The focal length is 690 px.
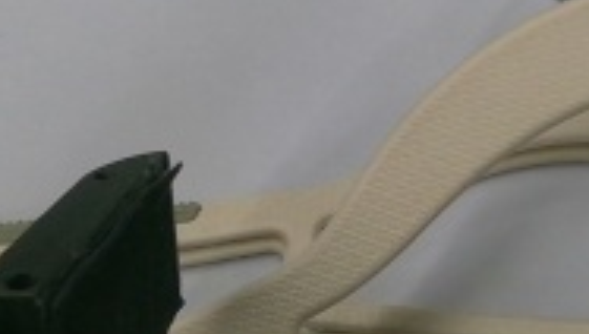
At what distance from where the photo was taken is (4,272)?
0.072m

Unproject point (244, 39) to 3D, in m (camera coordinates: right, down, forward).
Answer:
(-0.015, -0.039, 0.209)

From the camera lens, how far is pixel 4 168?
199 mm

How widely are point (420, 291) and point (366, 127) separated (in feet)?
0.160

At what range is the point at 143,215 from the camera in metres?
0.089

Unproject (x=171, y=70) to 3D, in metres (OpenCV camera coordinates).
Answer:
(-0.036, -0.029, 0.207)

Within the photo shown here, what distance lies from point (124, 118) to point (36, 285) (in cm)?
13.6

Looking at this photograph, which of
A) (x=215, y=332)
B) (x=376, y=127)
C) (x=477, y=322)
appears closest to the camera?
(x=215, y=332)

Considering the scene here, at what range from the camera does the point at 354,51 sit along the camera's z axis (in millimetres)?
200

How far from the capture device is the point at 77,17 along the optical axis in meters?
0.224

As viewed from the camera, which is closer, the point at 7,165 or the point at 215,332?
the point at 215,332

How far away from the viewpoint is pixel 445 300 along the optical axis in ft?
0.523

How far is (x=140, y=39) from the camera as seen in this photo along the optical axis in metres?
0.215

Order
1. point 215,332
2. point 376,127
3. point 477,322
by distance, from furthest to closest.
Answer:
1. point 376,127
2. point 477,322
3. point 215,332

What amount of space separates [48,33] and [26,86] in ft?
0.068

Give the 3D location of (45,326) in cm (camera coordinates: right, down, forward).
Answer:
(-2.4, 1.5, 6.8)

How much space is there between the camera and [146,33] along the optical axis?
8.51 inches

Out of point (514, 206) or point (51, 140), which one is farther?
point (51, 140)

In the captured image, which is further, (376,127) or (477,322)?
(376,127)

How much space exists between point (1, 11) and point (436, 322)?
0.564ft

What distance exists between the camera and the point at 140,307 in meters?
0.088

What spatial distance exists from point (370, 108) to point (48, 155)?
9.1 cm

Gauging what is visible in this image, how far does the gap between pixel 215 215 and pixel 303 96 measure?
0.043 m
